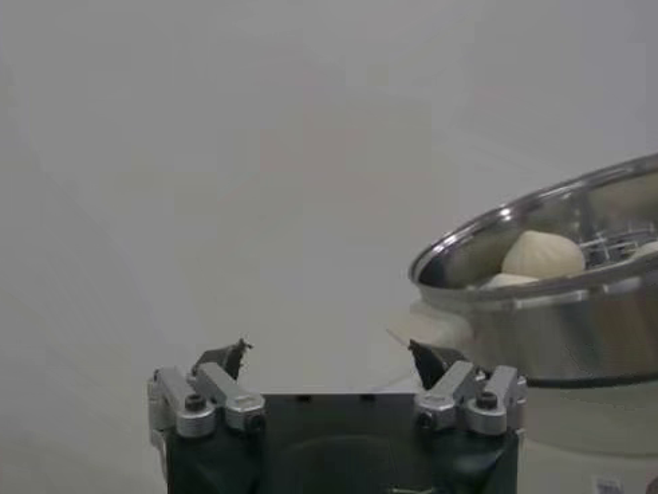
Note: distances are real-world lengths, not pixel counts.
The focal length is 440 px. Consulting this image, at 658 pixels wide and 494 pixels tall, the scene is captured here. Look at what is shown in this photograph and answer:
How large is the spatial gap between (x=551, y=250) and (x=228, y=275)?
41.1 cm

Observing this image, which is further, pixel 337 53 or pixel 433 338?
pixel 337 53

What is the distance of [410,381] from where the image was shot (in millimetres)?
700

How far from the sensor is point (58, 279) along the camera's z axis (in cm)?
58.3

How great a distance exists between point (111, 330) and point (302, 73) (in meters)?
0.448

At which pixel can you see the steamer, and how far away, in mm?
(605, 329), 271 mm

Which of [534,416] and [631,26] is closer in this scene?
[534,416]

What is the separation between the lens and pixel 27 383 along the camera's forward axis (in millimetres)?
593

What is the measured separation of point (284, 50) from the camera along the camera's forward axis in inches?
23.41

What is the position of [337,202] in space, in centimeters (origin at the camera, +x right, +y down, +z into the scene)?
(1.0, -6.5, 64.3)

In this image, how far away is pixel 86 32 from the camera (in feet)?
1.788

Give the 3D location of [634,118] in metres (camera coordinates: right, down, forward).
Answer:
(0.466, -0.195, 0.695)

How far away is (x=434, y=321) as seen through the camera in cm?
34.9

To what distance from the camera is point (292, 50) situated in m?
0.597

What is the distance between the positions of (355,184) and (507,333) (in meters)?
0.381

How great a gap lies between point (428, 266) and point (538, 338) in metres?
0.160

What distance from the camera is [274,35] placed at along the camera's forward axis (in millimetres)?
589

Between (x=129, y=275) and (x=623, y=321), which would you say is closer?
(x=623, y=321)
